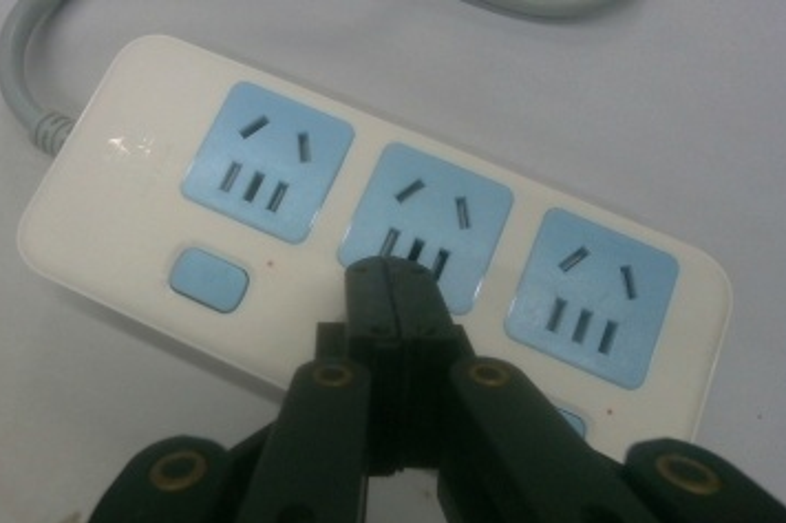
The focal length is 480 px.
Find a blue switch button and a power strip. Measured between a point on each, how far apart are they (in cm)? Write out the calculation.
Blue switch button: pixel (208, 279), depth ≈ 11.2 cm
Power strip: pixel (206, 175), depth ≈ 11.7 cm
Difference in the image plane ≈ 2.5 cm
Depth difference = 11.7 - 11.2 = 0.5 cm
Distance = √(difference in the image plane² + depth difference²) = √(2.5² + 0.5²) = 2.5 cm
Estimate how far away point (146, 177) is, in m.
0.117
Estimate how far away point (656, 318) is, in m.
0.109
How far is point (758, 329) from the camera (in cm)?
13.8
